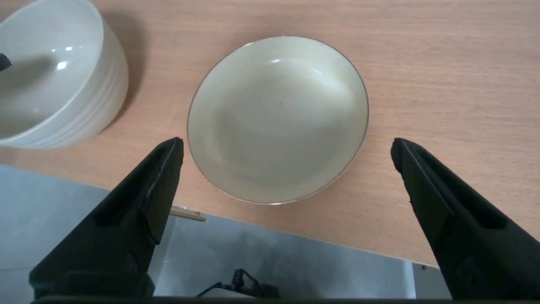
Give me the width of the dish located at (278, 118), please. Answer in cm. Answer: 15 cm
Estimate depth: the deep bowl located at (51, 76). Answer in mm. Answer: 286 mm
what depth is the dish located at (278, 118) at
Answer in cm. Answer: 23 cm
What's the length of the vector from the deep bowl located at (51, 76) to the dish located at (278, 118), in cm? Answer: 25 cm
